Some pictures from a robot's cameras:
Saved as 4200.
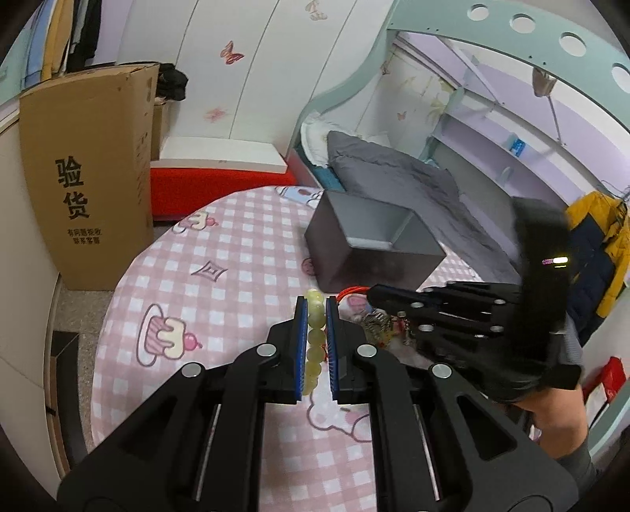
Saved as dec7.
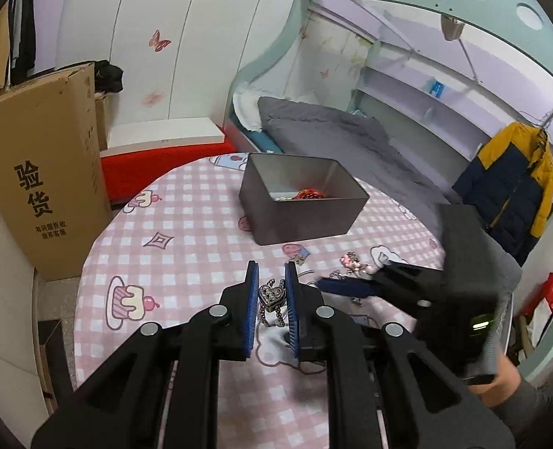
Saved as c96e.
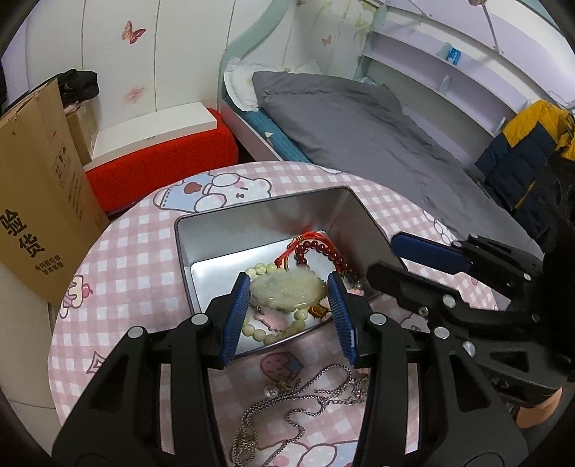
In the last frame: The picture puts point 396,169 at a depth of 76 cm.
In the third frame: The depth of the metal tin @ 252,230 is 18 cm.
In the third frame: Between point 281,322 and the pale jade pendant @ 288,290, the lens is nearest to the pale jade pendant @ 288,290.
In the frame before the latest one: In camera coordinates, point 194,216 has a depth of 26 cm.
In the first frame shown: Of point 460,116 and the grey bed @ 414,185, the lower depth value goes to the grey bed @ 414,185.
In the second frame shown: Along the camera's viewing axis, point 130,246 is 20 cm out.
